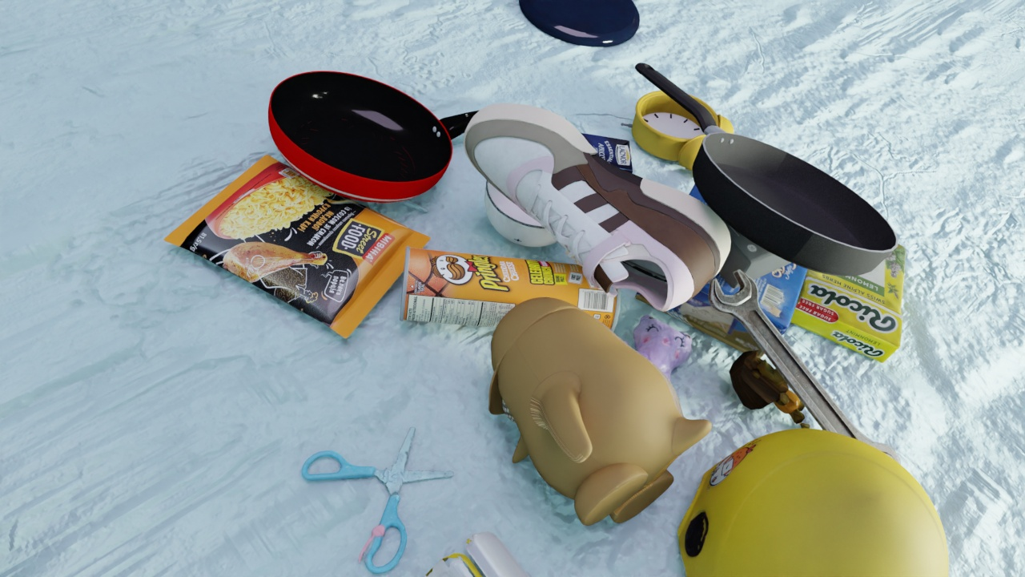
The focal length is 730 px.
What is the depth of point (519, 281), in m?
0.714
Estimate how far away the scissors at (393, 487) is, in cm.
63.5
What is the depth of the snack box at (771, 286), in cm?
84.8
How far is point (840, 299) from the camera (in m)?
0.851
